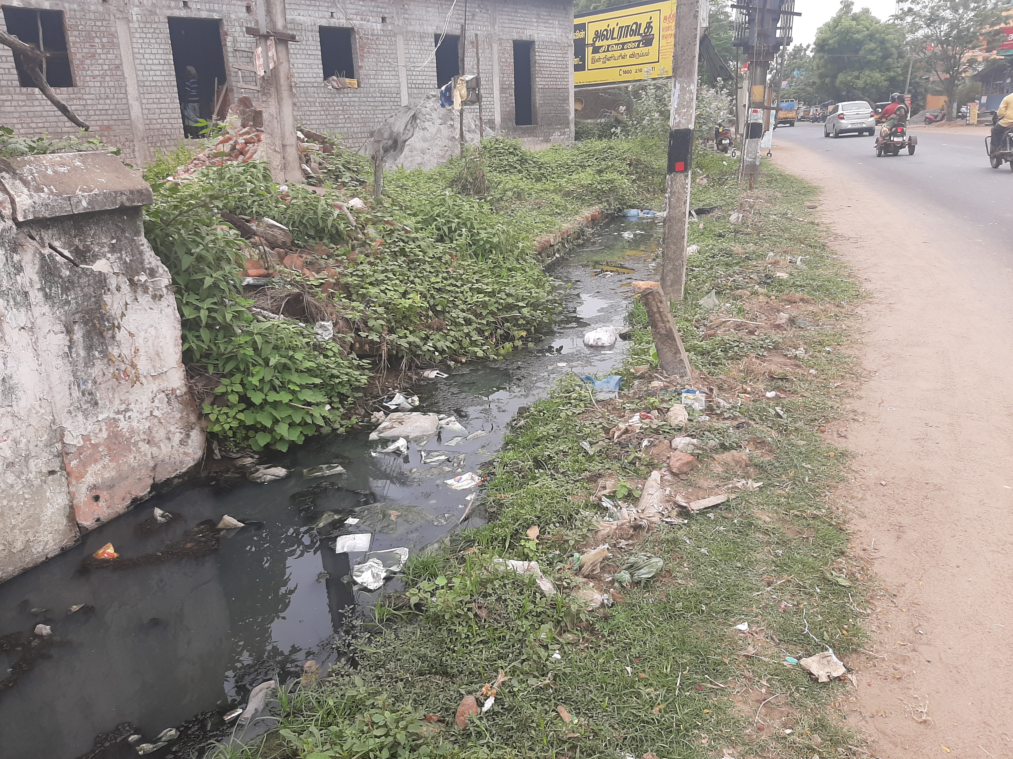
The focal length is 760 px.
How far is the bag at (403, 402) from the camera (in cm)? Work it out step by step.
Edge pixels: (385, 401), (419, 404)
Actual span ≈ 20.6 cm
Span in pixels = sqrt((419 - 385)^2 + (404 - 401)^2) = 34 px
Depth = focal length * actual span / span in pixels = 760 * 20.6 / 34 = 460.5 cm
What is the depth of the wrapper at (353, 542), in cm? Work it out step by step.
Edge pixels: (335, 544), (370, 542)
Actual span ≈ 14.5 cm
Span in pixels = sqrt((370 - 335)^2 + (544 - 542)^2) = 35 px
Depth = focal length * actual span / span in pixels = 760 * 14.5 / 35 = 314.9 cm
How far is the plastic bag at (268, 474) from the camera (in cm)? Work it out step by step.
Edge pixels: (250, 480), (285, 469)
Actual span ≈ 18.2 cm
Span in pixels = sqrt((285 - 250)^2 + (480 - 469)^2) = 37 px
Depth = focal length * actual span / span in pixels = 760 * 18.2 / 37 = 373.8 cm
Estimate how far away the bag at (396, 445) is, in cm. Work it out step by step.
Edge pixels: (381, 449), (408, 452)
Actual span ≈ 13.9 cm
Span in pixels = sqrt((408 - 381)^2 + (452 - 449)^2) = 27 px
Depth = focal length * actual span / span in pixels = 760 * 13.9 / 27 = 391.3 cm
